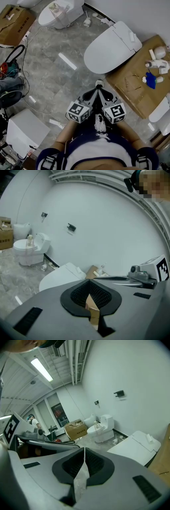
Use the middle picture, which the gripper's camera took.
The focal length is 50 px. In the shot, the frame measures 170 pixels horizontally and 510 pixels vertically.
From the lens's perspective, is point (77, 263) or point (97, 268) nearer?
point (97, 268)

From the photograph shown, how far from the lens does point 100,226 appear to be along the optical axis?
0.861 metres

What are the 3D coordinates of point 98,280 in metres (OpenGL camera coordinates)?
(0.028, -0.054, -0.096)

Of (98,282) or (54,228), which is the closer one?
(98,282)

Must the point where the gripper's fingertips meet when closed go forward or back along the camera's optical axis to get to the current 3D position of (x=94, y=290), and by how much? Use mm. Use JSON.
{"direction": "back", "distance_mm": 29}

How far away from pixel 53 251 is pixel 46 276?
0.882 m

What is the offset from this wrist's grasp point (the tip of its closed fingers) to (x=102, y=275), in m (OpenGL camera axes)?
(0.241, -0.253, -0.579)

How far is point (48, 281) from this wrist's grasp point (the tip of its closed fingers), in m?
0.565

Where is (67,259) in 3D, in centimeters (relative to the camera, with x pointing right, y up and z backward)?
(-41.5, -11.3, -114.3)

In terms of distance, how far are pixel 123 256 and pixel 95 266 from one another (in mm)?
639

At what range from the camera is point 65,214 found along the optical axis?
959mm

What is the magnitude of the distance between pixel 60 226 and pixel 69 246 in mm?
543

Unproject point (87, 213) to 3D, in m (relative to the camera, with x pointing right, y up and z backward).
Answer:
(0.040, 0.867, -0.864)

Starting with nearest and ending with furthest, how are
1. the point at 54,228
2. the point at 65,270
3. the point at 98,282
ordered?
the point at 98,282 < the point at 65,270 < the point at 54,228

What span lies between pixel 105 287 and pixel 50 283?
590 mm

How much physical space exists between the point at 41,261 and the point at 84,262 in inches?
43.15

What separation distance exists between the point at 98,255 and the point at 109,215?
0.861 meters

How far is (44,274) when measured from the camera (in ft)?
2.814

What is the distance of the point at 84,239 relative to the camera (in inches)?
38.38

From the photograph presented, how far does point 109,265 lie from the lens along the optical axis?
960 mm

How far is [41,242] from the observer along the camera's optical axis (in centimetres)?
84.7

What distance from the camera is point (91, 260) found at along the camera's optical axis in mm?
1021

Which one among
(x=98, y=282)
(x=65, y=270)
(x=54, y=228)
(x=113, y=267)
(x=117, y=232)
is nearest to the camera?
(x=98, y=282)

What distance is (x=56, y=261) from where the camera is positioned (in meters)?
1.226

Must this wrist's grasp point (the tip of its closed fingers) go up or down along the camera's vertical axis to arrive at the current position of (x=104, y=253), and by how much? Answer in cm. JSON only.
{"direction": "up", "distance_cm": 7.5}

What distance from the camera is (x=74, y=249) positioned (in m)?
1.060

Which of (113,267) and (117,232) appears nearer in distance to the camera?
(117,232)
